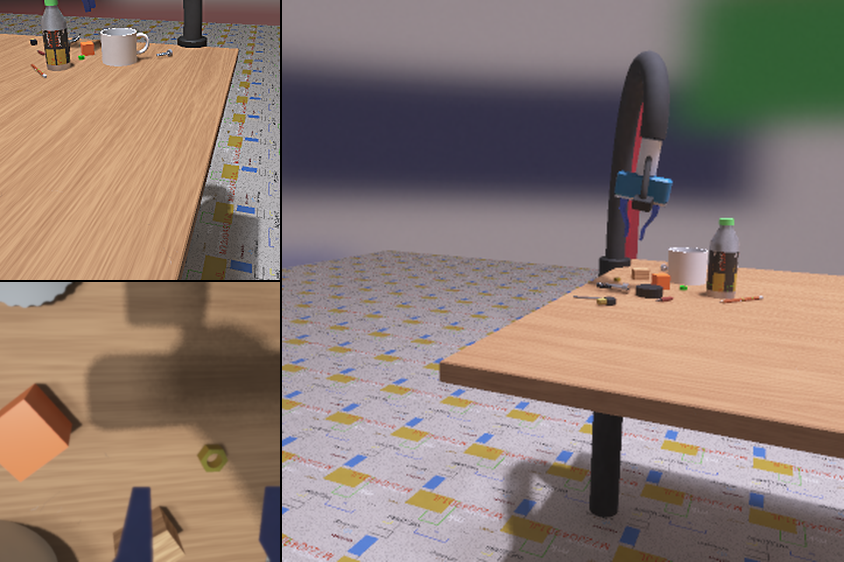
fingertip-to-nut located at column 215, row 462 distance (mm): 125
lateral correction for the block located at column 25, row 433: left
viewer distance to the block located at column 25, row 433 (mm): 151
